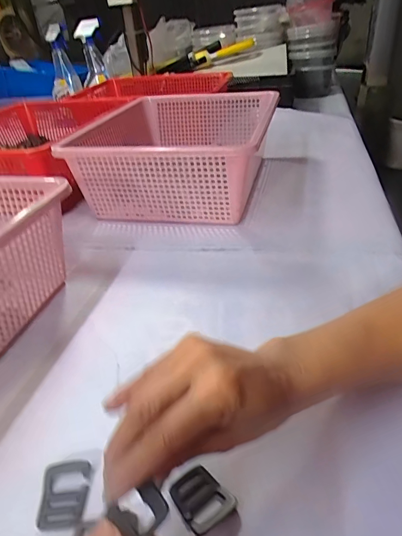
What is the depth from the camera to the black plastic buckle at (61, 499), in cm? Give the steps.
Edges: (70, 460), (58, 530)
Actual span parallel to the image plane ≈ 4.9 cm
Span in the image = √((70 − 58)² + (530 − 460)²) = 71 px
Focal length ≈ 390 px
Distance = focal length × actual span / span in the image = 390 × 4.9 / 71 = 26.9 cm
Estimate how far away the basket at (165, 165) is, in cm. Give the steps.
Edges: (52, 154), (263, 154)
Actual span parallel to the image plane ≈ 38.9 cm
Span in the image = 263 − 52 = 211 px
Distance = focal length × actual span / span in the image = 390 × 38.9 / 211 = 71.9 cm
